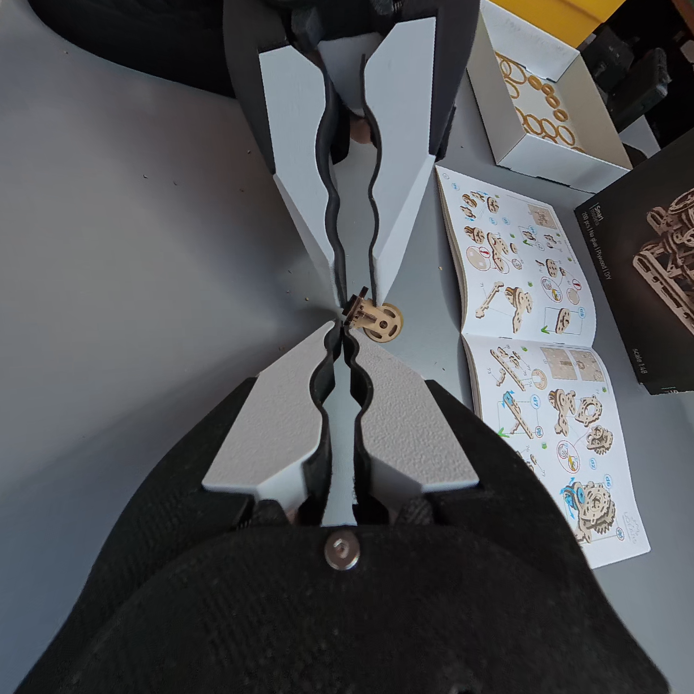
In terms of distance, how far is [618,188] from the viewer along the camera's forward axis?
276 mm

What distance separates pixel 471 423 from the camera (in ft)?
0.260

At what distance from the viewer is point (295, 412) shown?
0.083 meters

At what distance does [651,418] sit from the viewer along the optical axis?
25.8 centimetres

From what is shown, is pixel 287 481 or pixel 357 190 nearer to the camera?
pixel 287 481

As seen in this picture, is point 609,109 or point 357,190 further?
point 609,109

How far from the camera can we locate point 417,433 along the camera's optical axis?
76 mm

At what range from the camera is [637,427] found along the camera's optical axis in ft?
0.810

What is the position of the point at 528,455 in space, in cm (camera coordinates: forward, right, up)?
(19.3, 12.1, -7.2)

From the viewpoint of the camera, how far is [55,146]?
14.6 centimetres

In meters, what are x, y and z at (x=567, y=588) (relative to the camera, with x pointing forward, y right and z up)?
(0.049, 0.037, -0.040)

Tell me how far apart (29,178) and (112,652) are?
196mm

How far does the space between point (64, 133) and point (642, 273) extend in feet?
1.398

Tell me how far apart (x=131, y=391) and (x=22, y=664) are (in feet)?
0.302

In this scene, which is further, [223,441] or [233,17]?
[233,17]

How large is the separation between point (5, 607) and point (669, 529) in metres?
0.390

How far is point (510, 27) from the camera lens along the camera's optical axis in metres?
0.327
